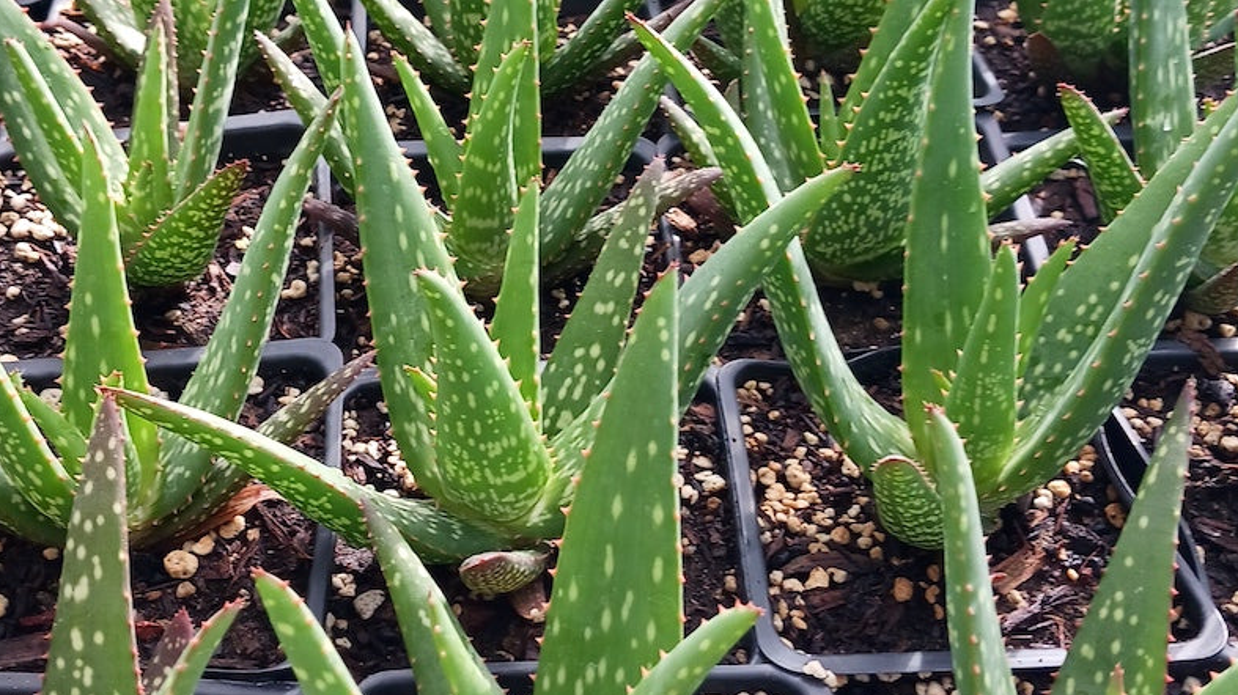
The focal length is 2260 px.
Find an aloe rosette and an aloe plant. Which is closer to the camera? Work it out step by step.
Aloe rosette: pixel (982, 293), depth ≈ 51.8 cm
Aloe plant: pixel (490, 367), depth ≈ 46.9 cm
Compare the depths: 46.9 < 51.8
Closer: aloe plant
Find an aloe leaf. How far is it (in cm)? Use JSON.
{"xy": [615, 562], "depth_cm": 43.6}
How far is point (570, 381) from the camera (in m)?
0.515
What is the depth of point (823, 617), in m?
0.528
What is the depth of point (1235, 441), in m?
0.572
